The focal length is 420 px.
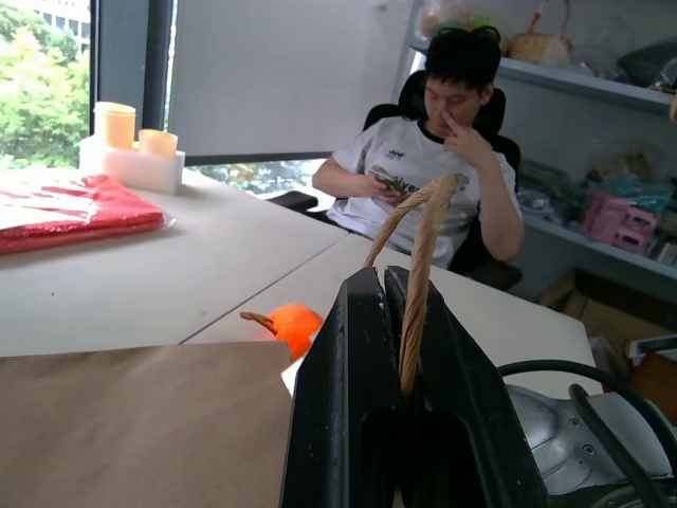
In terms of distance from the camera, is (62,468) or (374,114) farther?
(374,114)

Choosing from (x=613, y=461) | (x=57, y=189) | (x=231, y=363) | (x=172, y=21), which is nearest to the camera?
(x=613, y=461)

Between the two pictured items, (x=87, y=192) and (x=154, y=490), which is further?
(x=87, y=192)

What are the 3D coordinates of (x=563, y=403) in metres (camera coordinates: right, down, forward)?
(0.120, 0.080, 0.222)

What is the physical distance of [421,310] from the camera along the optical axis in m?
0.07

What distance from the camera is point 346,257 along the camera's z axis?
25.51 inches

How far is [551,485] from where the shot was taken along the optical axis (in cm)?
19.2

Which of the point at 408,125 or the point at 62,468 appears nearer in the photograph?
the point at 62,468

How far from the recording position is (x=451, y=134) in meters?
1.00

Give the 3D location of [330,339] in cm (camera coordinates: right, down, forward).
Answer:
(-0.1, 1.4, 7.0)

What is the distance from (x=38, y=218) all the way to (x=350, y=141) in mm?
888

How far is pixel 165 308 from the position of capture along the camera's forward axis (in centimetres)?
41.6

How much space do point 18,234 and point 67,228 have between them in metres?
0.05

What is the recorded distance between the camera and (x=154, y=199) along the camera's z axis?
0.67 metres

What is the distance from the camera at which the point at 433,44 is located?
97.4 centimetres

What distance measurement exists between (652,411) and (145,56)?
107.6cm

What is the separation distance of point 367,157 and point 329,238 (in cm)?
52.7

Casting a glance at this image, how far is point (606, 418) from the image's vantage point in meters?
0.20

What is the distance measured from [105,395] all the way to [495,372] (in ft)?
0.96

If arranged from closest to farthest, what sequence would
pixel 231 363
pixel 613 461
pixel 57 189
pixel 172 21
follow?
1. pixel 613 461
2. pixel 231 363
3. pixel 57 189
4. pixel 172 21

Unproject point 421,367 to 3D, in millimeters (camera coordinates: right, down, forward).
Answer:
(12, 17, 62)

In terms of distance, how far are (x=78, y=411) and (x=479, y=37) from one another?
101.1 cm

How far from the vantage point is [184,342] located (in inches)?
14.79
